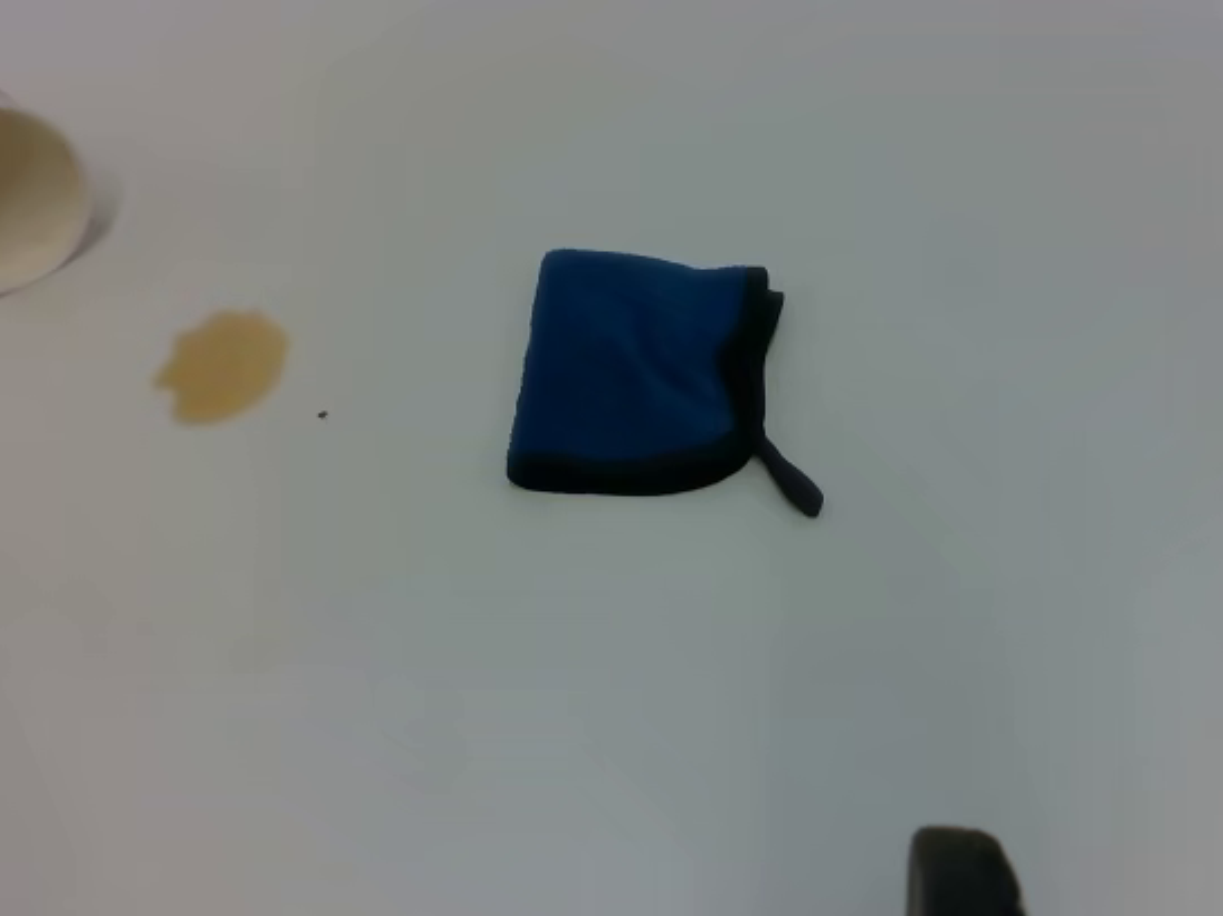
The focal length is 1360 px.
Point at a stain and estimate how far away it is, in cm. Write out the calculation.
Pixel: (223, 369)
Endpoints: (172, 395), (284, 330)
Apparent size = √((284 − 172)² + (395 − 330)²) = 129 px
Real size ≈ 5.6 cm
Distance = focal length × real size ÷ apparent size = 1360 × 5.6 ÷ 129 = 59.0 cm
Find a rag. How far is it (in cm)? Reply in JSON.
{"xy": [633, 371], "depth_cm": 58.6}
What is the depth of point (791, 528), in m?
0.56
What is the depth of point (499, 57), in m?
0.71
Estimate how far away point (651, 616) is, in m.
0.53
